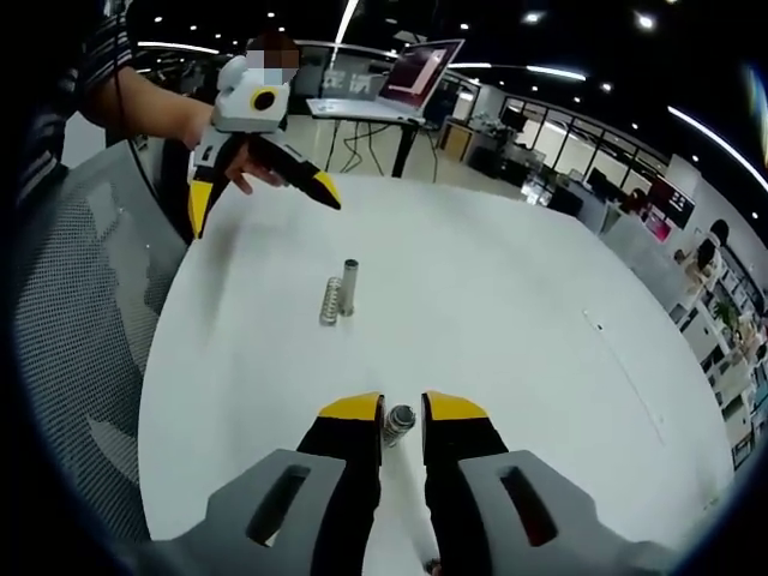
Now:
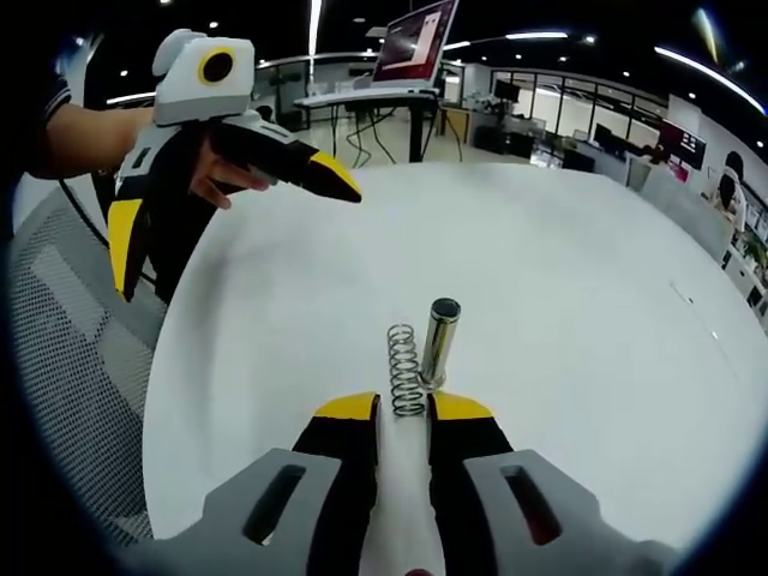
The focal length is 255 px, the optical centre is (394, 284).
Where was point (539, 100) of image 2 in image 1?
[544, 133]
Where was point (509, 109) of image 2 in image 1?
[512, 137]
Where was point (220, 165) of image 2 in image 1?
[251, 162]
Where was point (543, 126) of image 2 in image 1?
[541, 159]
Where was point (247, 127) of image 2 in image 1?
[275, 143]
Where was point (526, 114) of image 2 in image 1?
[528, 145]
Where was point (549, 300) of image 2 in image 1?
[446, 294]
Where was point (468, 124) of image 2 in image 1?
[468, 143]
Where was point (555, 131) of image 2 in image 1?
[552, 166]
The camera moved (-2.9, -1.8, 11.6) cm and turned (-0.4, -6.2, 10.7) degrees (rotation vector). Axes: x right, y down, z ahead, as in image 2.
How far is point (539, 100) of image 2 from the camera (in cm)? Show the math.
Same point in image 1: (544, 133)
Lens distortion: too large to triangulate
Estimated depth ≈ 385.4 cm
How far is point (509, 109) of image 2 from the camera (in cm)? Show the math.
Same point in image 1: (512, 137)
Lens distortion: too large to triangulate
Estimated depth ≈ 379.0 cm
